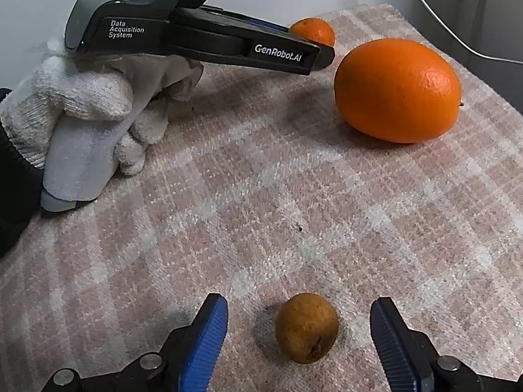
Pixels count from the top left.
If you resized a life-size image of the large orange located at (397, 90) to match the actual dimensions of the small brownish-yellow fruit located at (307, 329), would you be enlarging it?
No.
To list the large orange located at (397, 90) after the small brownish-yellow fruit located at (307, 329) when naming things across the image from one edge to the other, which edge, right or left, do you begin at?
Left.
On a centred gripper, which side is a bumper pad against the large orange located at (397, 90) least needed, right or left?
Left.
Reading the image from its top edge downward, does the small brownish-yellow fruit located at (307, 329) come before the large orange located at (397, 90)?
No.
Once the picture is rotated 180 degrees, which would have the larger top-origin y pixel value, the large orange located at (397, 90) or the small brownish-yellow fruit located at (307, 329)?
The large orange.
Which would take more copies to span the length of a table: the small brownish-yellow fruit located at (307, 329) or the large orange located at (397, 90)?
The small brownish-yellow fruit.
